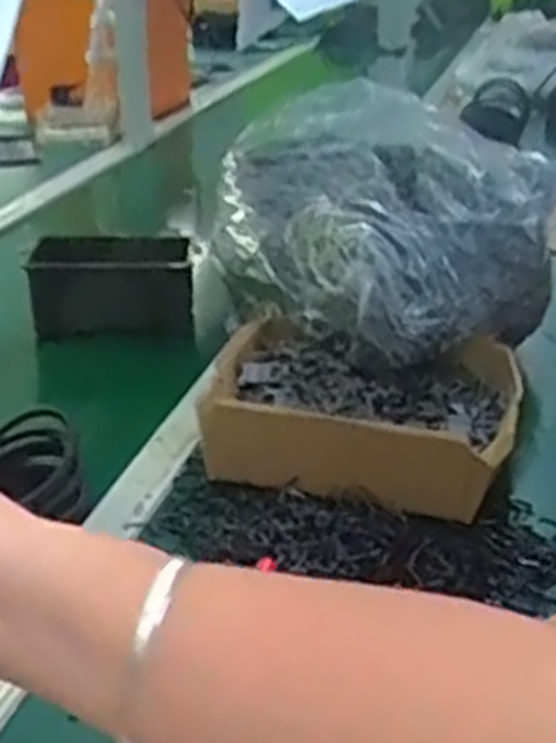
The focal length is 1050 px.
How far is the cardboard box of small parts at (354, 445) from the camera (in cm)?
86.9
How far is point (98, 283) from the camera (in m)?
1.06
